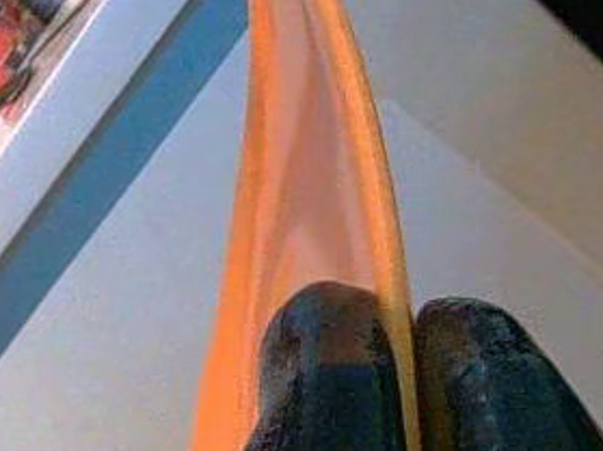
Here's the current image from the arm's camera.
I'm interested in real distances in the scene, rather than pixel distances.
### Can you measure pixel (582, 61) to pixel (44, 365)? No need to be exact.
approx. 0.41 meters

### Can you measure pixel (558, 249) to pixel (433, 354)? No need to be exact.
approx. 0.55 meters

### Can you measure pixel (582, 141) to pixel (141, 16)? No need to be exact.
approx. 0.28 meters

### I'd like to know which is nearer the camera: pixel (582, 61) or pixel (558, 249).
pixel (582, 61)

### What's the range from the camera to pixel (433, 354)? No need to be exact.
approx. 0.08 meters

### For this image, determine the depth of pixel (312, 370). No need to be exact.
approx. 0.08 meters

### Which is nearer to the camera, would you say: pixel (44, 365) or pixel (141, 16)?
pixel (141, 16)

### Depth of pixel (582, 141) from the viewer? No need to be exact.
approx. 0.55 meters

